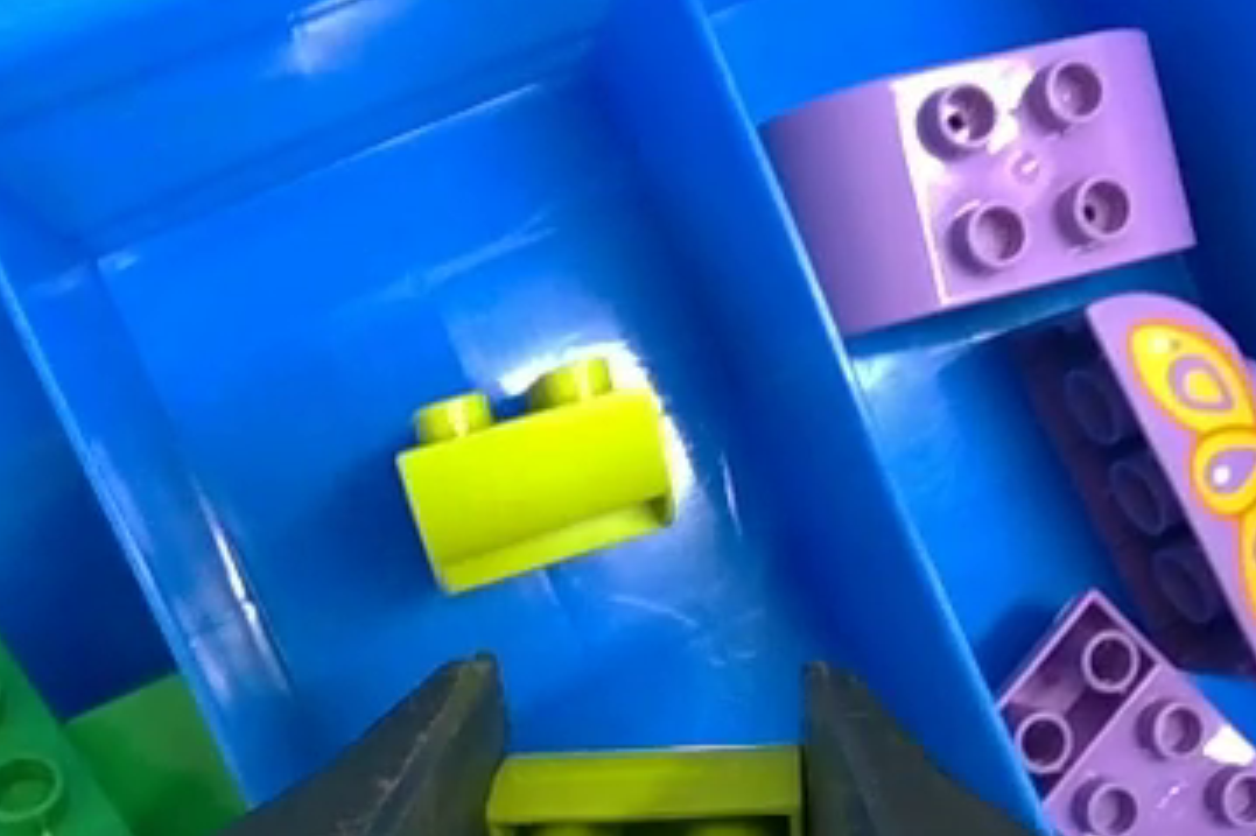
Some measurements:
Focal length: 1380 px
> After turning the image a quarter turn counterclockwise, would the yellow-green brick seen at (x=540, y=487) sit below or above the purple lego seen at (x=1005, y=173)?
below
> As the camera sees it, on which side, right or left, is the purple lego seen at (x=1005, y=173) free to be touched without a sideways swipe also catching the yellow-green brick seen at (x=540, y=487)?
right
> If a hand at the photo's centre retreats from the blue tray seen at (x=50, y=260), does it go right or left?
right
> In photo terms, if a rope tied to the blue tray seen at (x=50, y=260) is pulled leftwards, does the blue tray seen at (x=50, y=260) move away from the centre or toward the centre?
away from the centre
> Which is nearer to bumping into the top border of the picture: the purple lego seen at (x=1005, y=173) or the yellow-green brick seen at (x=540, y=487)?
the purple lego
